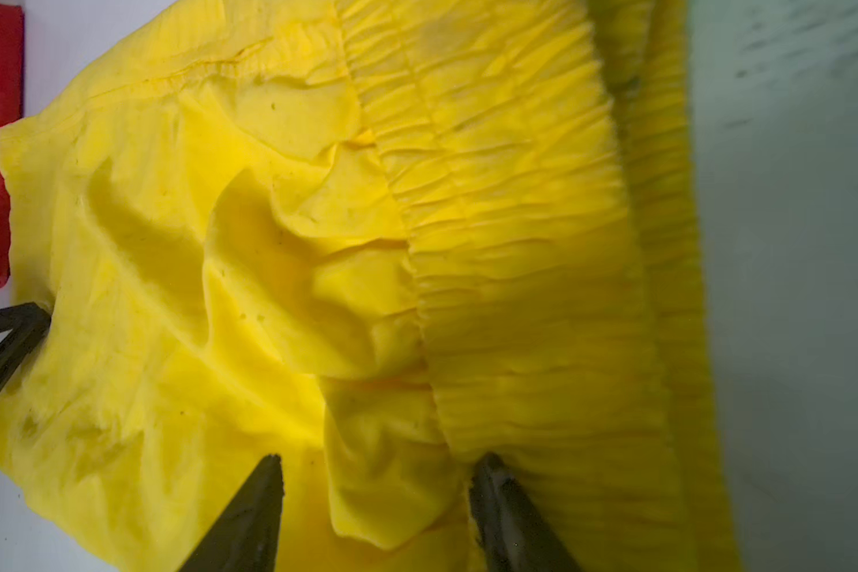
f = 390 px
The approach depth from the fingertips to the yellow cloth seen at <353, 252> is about 4.6 centimetres.
